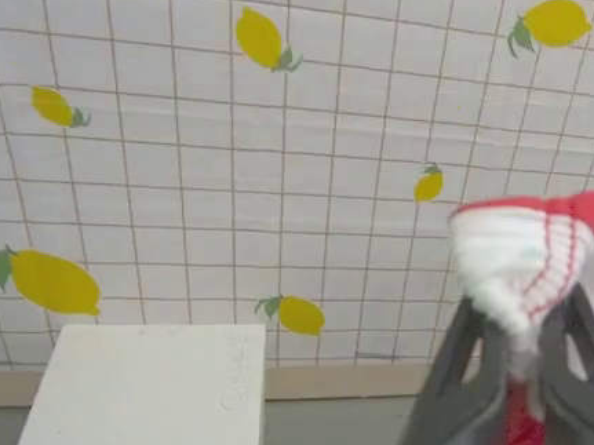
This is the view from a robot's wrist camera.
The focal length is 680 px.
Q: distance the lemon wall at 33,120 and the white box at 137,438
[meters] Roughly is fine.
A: They're about 0.31 m apart.
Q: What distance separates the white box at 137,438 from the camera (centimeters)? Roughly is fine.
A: Approximately 72 cm.
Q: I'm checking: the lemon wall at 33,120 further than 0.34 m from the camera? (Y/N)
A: Y
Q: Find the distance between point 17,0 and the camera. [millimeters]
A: Roughly 636 mm.
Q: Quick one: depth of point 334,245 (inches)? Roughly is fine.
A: Somewhere near 31 in.
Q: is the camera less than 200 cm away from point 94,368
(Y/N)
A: Y
